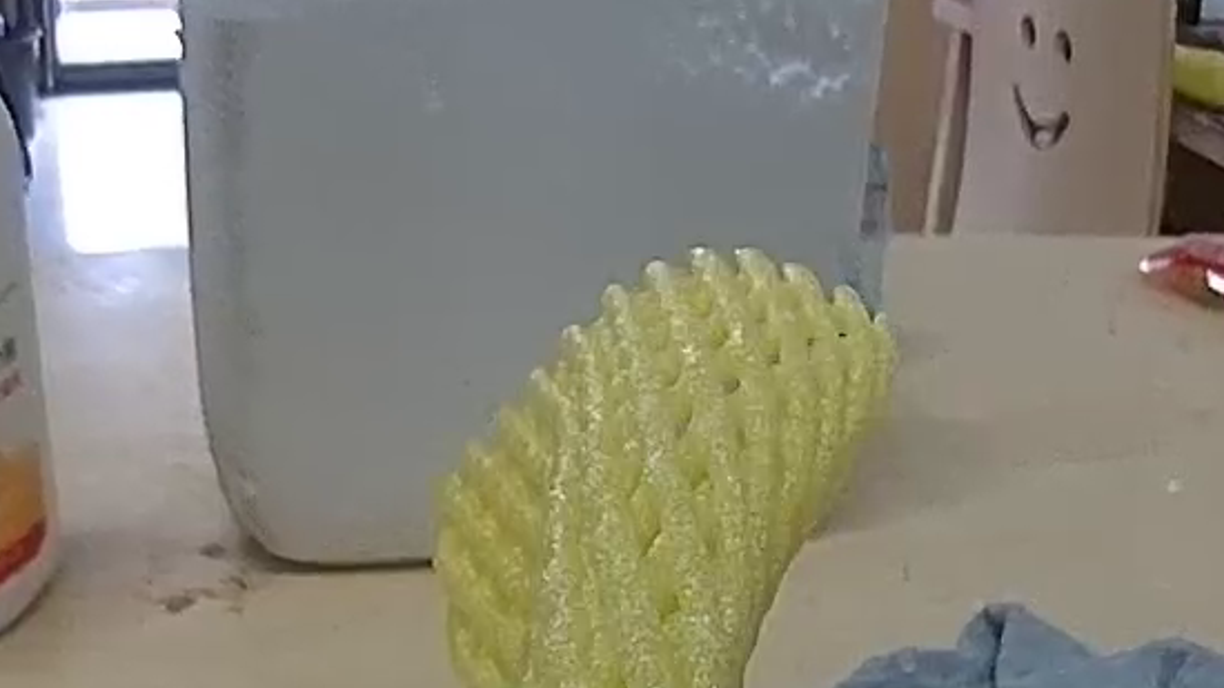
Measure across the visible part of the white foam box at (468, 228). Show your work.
Actual span ≈ 16.8 cm
Edge pixels: (192, 228), (862, 228)
Span in the image = 862 - 192 = 670 px
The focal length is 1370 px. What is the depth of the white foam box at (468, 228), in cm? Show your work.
Depth = focal length · actual span / span in the image = 1370 · 16.8 / 670 = 34.4 cm
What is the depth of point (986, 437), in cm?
46.0
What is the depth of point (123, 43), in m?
3.598
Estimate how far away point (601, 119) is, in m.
0.322
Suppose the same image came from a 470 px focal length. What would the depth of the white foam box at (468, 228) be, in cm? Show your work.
Depth = focal length · actual span / span in the image = 470 · 16.8 / 670 = 11.8 cm
